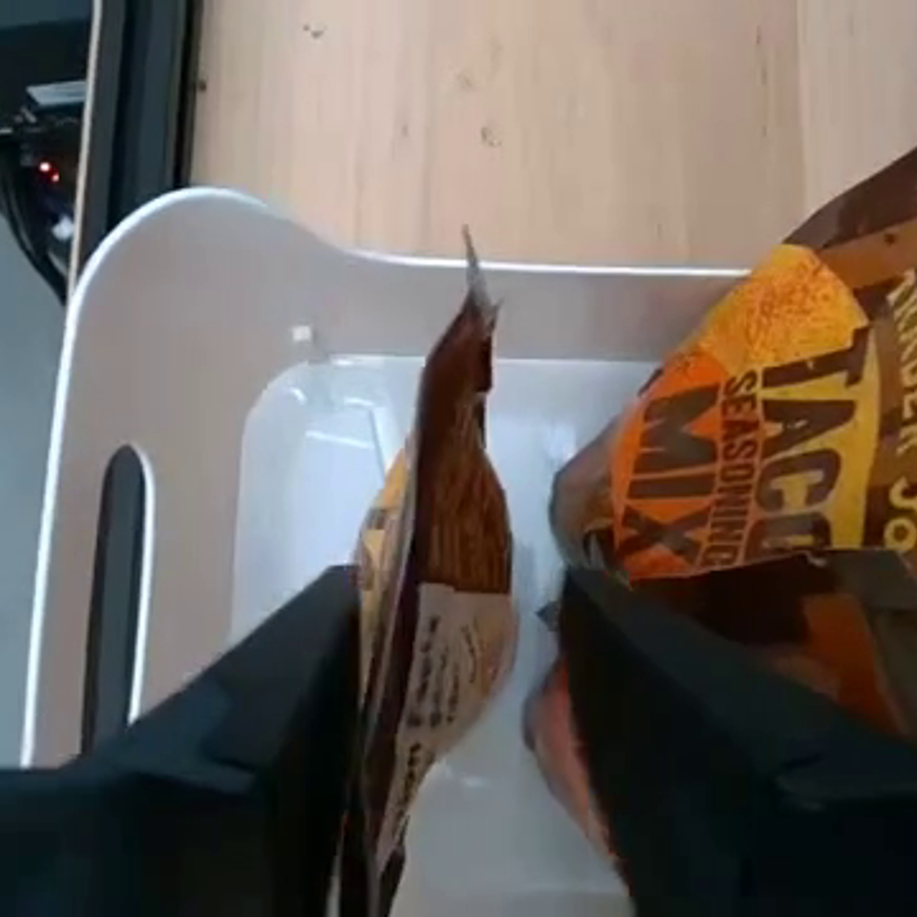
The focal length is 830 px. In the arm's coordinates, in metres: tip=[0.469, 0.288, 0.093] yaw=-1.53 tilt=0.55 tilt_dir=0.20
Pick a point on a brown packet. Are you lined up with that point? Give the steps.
Brown packet: pixel (431, 548)
Going straight down, the gripper lands at: (467, 610)
Error right in the picture ≈ -0.003 m
Error up in the picture ≈ 0.005 m
Picture right, in the arm's axes = (cos(yaw), sin(yaw)) = (cos(-1.53), sin(-1.53)) = (0.041, -0.999)
Picture up, in the arm's axes = (-sin(yaw), cos(yaw)) = (0.999, 0.041)
Move = error right × picture right + error up × picture up = -0.003 × (0.041, -0.999) + 0.005 × (0.999, 0.041) = (0.005, 0.003) m
Goal = tip + move = (0.469, 0.288) + (0.005, 0.003) = (0.474, 0.291) m
Distance to move = √(0.005² + 0.003²) = 0.006 m
Lined up (within 0.02 m)? 0.006 < 0.02, so yes
